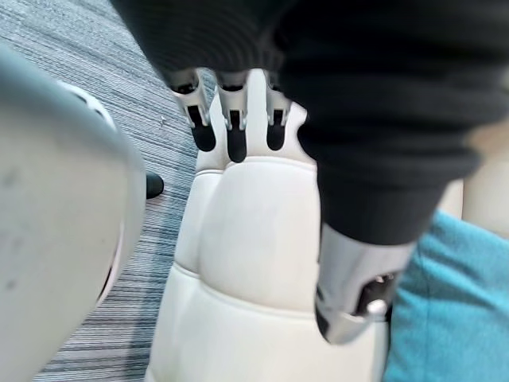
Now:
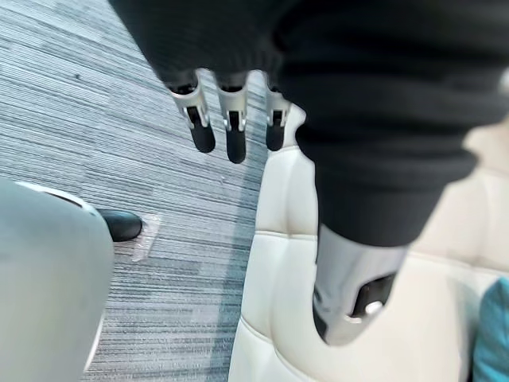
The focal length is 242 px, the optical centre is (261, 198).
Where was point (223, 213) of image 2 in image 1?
[161, 157]
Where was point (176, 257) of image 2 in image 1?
hidden
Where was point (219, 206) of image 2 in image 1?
[158, 149]
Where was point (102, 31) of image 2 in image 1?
out of view
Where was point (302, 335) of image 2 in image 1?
[224, 262]
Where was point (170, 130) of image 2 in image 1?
[101, 55]
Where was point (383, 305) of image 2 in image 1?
on the gripper
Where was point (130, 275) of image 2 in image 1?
hidden
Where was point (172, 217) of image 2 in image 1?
hidden
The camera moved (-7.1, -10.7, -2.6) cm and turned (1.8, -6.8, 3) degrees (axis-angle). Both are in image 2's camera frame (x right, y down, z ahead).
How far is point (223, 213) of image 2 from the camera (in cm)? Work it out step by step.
Same point in image 1: (161, 157)
Lens distortion: small
Without the rotation = (161, 157) rotated by (-1.8, 6.8, -3) degrees = (192, 171)
Shift in y = 171 - 213 = -42 px
Pixels from centre = 171 - 198 = -27 px
Depth = (focal length * move down - pixels from centre * move ahead) / shift = (242 * (-10.7) - (-27) * (-2.6)) / (-42) = (-2589.4 - 70.2) / (-42) = -2659.6 / (-42) = 63.3 cm
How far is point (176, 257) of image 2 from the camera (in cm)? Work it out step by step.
Same point in image 1: hidden, so can't triangulate
Depth ~ 57.5 cm
